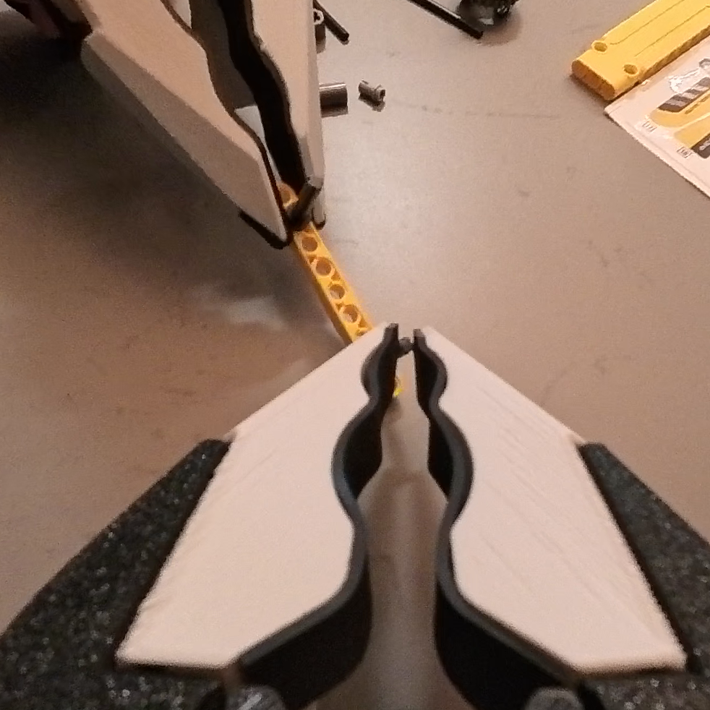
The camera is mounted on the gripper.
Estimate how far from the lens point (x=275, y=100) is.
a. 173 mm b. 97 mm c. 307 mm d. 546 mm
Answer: a
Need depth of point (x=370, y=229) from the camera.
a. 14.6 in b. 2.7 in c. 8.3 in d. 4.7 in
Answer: c
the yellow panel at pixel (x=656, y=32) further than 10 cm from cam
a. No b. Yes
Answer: b
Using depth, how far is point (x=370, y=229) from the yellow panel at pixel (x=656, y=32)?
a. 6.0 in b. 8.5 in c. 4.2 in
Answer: a
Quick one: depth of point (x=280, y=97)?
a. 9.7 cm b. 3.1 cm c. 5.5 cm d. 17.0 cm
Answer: d
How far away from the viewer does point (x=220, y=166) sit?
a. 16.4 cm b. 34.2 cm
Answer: a
